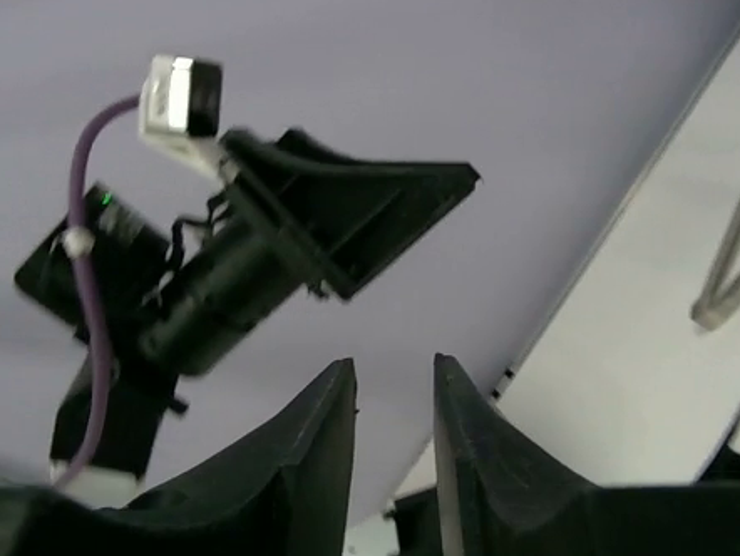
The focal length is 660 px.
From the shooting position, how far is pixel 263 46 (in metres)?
0.67

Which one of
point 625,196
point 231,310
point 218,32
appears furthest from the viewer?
point 625,196

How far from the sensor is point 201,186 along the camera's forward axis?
2.200ft

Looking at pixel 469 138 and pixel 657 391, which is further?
pixel 469 138

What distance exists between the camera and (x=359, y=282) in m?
0.33

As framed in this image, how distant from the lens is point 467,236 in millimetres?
760

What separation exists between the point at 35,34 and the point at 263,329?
0.36 meters

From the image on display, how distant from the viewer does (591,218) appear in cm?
78.4

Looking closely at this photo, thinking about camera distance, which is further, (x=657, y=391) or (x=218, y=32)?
(x=218, y=32)

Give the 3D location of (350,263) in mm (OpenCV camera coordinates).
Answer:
(-9, -7, 329)

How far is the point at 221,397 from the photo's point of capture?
29.74 inches

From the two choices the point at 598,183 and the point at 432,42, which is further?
the point at 598,183

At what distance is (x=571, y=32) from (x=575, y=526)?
2.545 feet

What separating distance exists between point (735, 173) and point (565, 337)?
236mm

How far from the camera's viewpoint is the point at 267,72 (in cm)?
67.7

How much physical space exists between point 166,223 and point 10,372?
0.724 ft

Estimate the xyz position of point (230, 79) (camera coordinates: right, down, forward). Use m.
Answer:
(-0.138, -0.197, 0.670)

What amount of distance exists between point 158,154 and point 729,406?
0.55 metres

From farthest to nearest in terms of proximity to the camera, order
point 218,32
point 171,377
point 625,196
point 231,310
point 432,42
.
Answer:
point 625,196 > point 432,42 > point 218,32 > point 171,377 > point 231,310

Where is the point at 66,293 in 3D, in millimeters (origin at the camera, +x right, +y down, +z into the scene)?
(-160, 9, 359)

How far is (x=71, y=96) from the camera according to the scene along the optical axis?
0.64m

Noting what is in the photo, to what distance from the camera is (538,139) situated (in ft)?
2.45

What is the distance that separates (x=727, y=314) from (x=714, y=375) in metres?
0.06
